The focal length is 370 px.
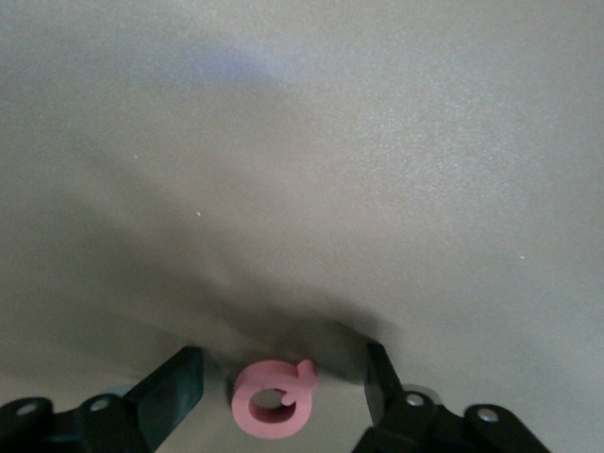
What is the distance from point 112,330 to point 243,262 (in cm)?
5.6

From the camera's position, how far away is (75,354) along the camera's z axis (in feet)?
0.452

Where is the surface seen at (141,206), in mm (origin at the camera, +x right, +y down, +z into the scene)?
(-56, -8, 124)

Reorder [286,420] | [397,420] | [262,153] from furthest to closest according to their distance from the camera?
[286,420] > [262,153] > [397,420]

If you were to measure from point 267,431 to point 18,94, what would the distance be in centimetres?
14.5

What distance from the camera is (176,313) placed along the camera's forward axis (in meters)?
0.136

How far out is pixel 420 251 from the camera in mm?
136

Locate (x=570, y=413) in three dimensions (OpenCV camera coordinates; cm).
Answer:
(11.9, 8.2, 16.3)

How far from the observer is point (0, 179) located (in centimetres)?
11.8

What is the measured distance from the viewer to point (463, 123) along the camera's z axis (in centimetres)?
12.3

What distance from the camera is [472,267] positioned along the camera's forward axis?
0.139 m

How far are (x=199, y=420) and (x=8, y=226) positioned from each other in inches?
4.01

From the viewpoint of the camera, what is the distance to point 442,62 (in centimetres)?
11.7

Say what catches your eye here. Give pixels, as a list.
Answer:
- pink ring-shaped letter [274,401]

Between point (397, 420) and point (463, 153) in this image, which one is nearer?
point (397, 420)

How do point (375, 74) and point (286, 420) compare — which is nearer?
point (375, 74)

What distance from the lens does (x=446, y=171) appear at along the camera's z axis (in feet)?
0.419

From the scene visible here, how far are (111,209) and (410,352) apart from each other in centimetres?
12.5
